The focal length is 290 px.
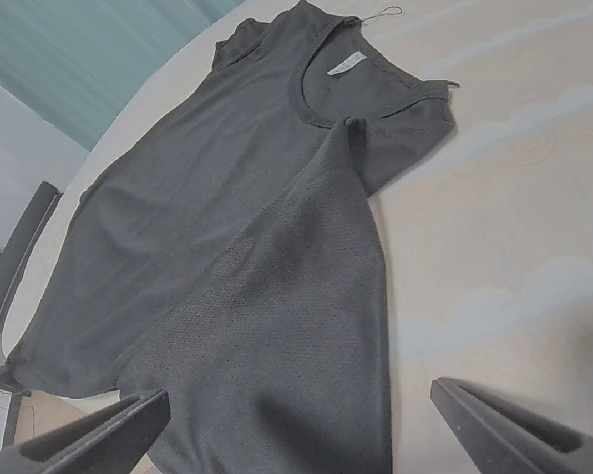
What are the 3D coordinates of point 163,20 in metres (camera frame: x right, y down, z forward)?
(-0.771, -1.282, 1.362)

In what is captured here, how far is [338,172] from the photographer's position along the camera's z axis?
0.457ft

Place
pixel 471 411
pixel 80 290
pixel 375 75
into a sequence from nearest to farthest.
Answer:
pixel 471 411 < pixel 375 75 < pixel 80 290

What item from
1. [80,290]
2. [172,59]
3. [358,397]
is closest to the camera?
[358,397]

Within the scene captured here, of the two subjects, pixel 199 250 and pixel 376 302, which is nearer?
pixel 376 302

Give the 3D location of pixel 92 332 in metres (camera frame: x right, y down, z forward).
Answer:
(-0.197, 0.091, 0.232)

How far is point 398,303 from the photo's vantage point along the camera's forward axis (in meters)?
0.10

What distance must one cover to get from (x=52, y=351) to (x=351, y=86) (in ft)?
1.40

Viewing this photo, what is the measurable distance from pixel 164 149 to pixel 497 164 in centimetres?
36.3

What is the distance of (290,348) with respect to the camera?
11.2cm

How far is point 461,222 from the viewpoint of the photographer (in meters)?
0.11

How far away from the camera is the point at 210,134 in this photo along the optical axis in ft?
0.94

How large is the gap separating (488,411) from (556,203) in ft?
0.26

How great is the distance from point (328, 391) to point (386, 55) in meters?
0.23

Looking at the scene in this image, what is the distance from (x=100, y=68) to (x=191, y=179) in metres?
2.15

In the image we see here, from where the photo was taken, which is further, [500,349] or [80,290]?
[80,290]

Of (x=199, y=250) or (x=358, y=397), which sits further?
(x=199, y=250)

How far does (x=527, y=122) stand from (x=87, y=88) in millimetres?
2533

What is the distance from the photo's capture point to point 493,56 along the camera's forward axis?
13.8 cm

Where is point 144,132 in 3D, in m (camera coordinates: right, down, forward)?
(-0.303, -0.211, 0.519)

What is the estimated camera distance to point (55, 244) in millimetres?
568

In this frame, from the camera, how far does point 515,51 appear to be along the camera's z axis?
0.13 metres

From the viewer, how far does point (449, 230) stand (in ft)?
0.35
